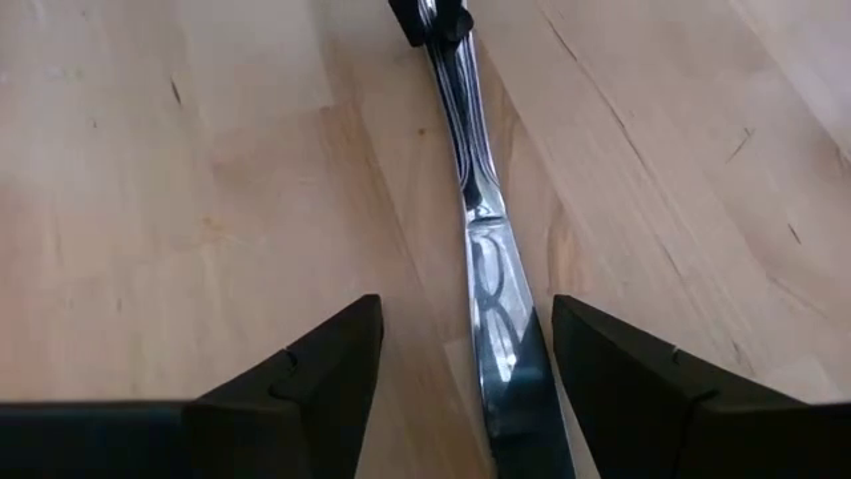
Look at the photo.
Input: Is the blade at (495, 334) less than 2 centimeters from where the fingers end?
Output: yes
